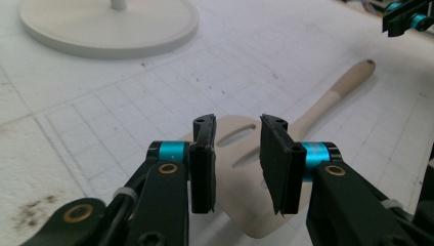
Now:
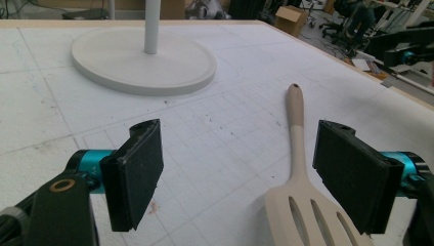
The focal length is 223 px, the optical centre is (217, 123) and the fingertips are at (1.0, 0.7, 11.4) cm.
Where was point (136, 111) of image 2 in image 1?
[109, 78]
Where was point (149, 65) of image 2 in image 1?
[118, 23]
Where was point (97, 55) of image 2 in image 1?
[53, 17]
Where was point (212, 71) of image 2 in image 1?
[194, 24]
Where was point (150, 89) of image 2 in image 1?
[123, 51]
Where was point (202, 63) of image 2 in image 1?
[181, 15]
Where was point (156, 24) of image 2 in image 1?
out of view
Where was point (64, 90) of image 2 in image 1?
[18, 62]
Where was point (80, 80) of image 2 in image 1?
[35, 48]
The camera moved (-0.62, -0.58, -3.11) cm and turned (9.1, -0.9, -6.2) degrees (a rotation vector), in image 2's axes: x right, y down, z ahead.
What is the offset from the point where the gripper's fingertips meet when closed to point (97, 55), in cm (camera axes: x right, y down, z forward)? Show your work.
Same point in image 1: (53, 17)
Lens distortion: small
Without the rotation = (53, 17) rotated by (-9.1, 0.9, 6.2) degrees = (78, 43)
Shift in x = 78 - 97 = -19 px
Pixels from centre = 78 - 217 = -139 px
Depth = (focal length · move right - pixels from centre · move ahead) / shift = (223 · (-0.62) - (-139) · (-3.11)) / (-19) = (-138.26 - 432.29) / (-19) = -570.55 / (-19) = 30.0 cm
Right of the camera = (x - centre x) · depth / focal length = (97 - 217) · 30.0 / 223 = -16.1 cm
Down from the camera = (y - centre y) · depth / focal length = (55 - 123) · 30.0 / 223 = -9.1 cm
Offset = (right, down, depth) - fingertips = (-16.1, -9.1, 30.0) - (1.0, 0.7, 11.4) = (-17.1, -9.8, 18.6) cm
Between the fingers? no
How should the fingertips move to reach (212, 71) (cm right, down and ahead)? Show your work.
Same point in image 1: (194, 24)
Lens distortion: small
Without the rotation = (194, 24) rotated by (-9.1, 0.9, 6.2) degrees = (207, 62)
Shift in y = 62 - 71 = -9 px, too small to triangulate
Depth by eye ≈ 34.0 cm
Right of the camera = (x - centre x) · depth / focal length = (212 - 217) · 34.0 / 223 = -0.8 cm
Down from the camera = (y - centre y) · depth / focal length = (71 - 123) · 34.0 / 223 = -7.9 cm
Offset = (right, down, depth) - fingertips = (-0.8, -7.9, 34.0) - (1.0, 0.7, 11.4) = (-1.8, -8.6, 22.6) cm
Between the fingers? no
